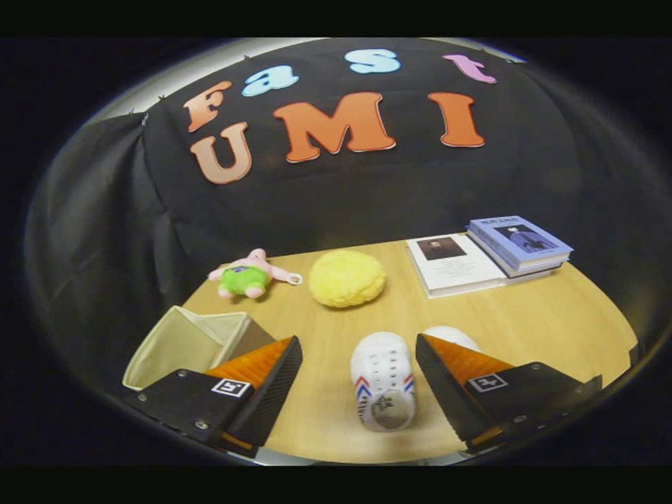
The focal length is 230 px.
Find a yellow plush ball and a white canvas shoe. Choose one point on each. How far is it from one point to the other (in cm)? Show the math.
Yellow plush ball: at (348, 275), depth ≈ 42.8 cm
White canvas shoe: at (448, 333), depth ≈ 31.5 cm
Offset in the image plane ≈ 18.3 cm
Depth offset = 42.8 - 31.5 = 11.3 cm
Distance = √(offset in the image plane² + depth offset²) = √(18.3² + 11.3²) = 21.5 cm
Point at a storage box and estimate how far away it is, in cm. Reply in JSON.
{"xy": [192, 340], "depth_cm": 29.9}
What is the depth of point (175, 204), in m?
0.78
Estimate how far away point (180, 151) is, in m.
0.63
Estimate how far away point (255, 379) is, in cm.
8.9
